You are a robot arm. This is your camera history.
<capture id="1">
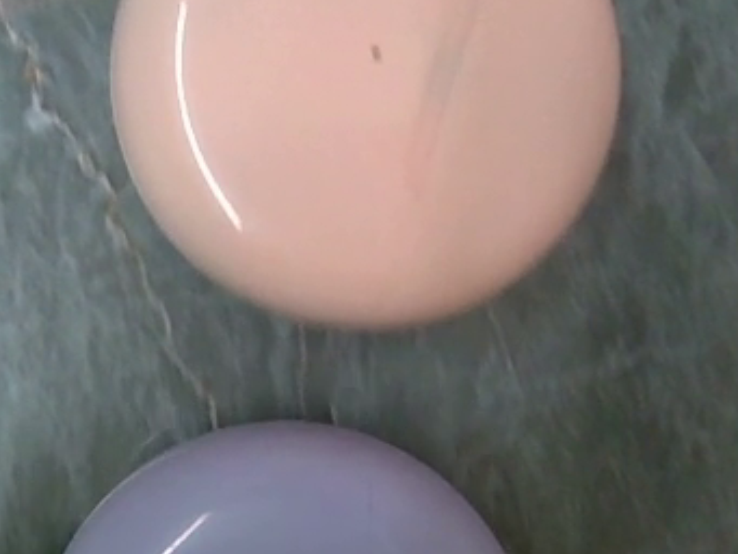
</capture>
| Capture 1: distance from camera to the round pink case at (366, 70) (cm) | 7.7 |
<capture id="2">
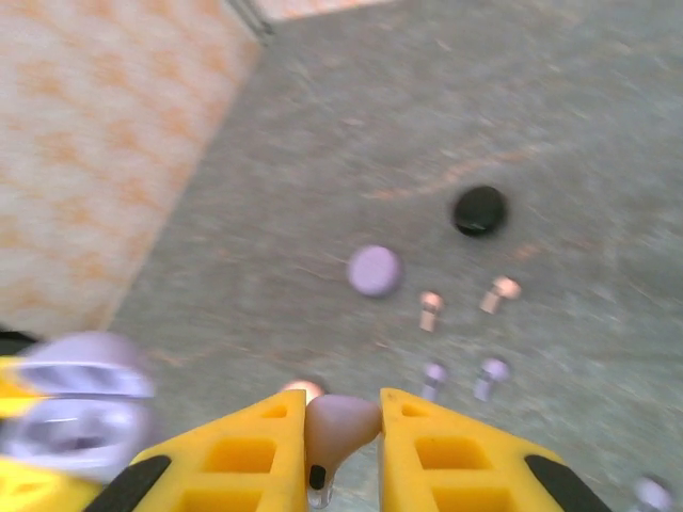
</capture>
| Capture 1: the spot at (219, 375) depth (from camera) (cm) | 9.5 |
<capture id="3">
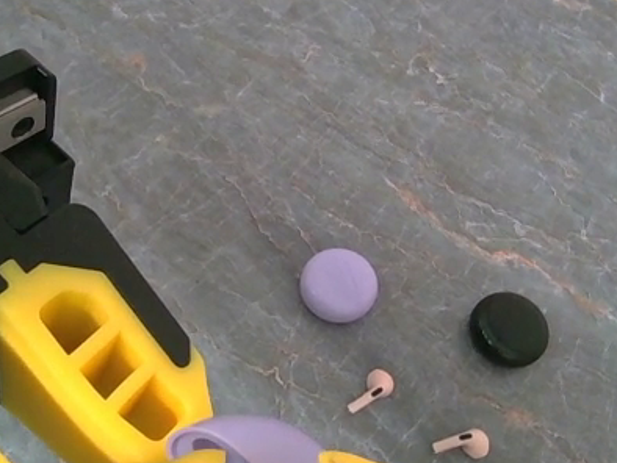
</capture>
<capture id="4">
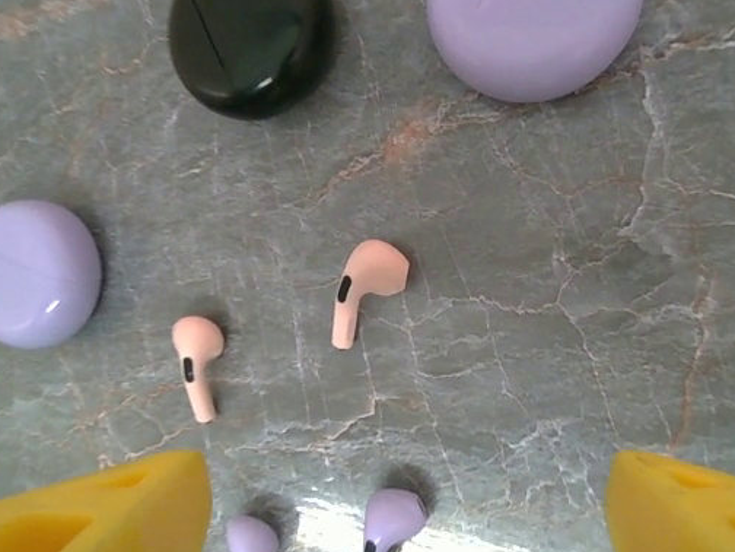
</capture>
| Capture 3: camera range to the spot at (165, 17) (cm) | 51.2 |
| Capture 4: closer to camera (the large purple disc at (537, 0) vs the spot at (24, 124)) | large purple disc at (537, 0) |
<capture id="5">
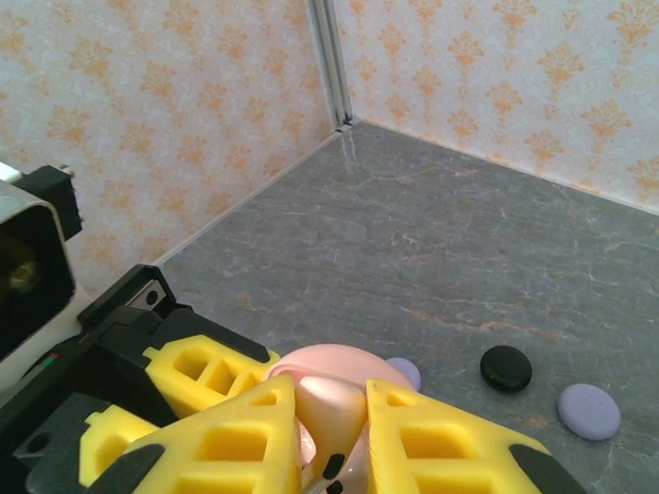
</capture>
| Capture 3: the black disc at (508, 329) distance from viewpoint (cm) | 38.6 |
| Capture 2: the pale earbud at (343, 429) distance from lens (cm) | 8.4 |
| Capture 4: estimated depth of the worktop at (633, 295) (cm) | 13.3 |
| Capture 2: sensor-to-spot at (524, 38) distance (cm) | 44.5 |
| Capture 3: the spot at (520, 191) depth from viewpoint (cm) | 46.5 |
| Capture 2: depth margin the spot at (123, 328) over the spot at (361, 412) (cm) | 51.8 |
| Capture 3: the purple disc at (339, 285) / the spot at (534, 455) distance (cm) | 15.5 |
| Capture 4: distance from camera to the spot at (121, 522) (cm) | 7.0 |
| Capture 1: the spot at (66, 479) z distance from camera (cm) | 9.3 |
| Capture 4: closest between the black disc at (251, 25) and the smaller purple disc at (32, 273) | black disc |
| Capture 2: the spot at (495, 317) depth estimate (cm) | 33.9 |
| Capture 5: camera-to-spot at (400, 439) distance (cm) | 6.6 |
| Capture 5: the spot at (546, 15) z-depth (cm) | 51.5 |
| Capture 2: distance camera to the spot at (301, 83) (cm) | 62.8 |
